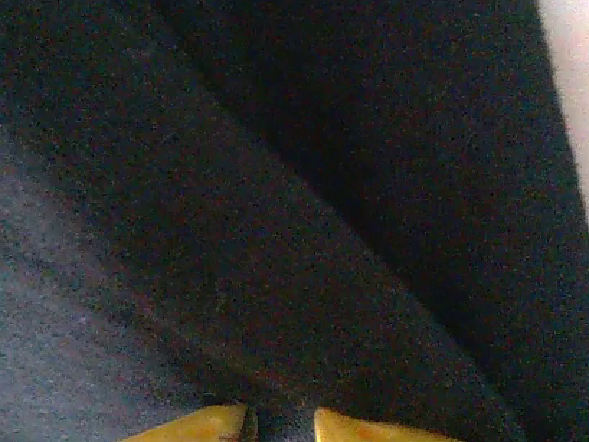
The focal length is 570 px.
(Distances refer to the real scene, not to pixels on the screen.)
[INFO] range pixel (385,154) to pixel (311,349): 2.9 centimeters
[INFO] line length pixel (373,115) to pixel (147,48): 3.0 centimeters
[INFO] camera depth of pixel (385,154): 7.2 centimeters
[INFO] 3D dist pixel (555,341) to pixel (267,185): 4.3 centimeters
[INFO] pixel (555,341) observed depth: 7.5 centimeters
